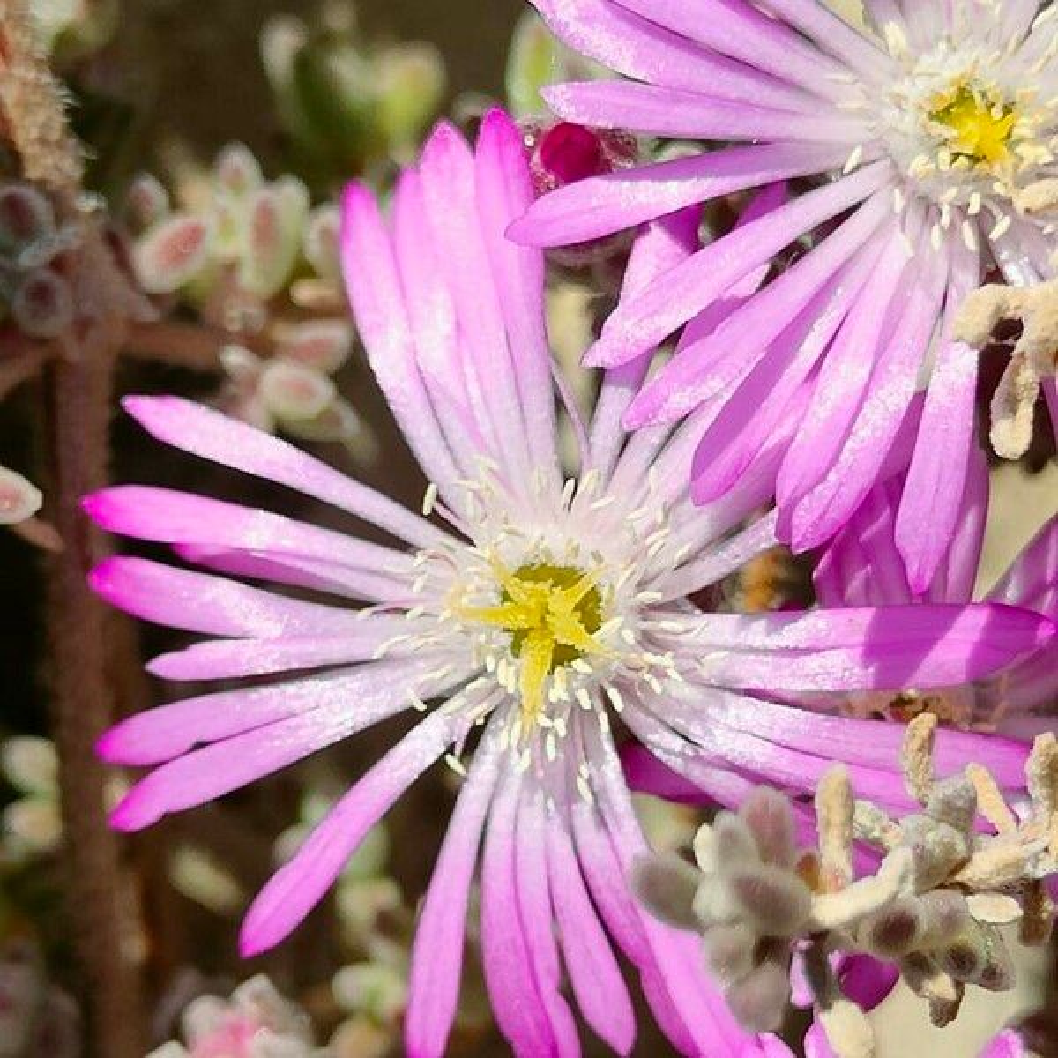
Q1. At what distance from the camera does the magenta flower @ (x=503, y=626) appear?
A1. Close to 127 millimetres.

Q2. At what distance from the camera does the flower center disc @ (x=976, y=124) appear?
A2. Close to 123 millimetres.

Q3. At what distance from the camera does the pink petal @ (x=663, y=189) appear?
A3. Close to 119 millimetres.

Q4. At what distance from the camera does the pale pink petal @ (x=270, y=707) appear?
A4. Close to 127 millimetres.

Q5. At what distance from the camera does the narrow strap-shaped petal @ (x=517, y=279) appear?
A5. Close to 123 millimetres.

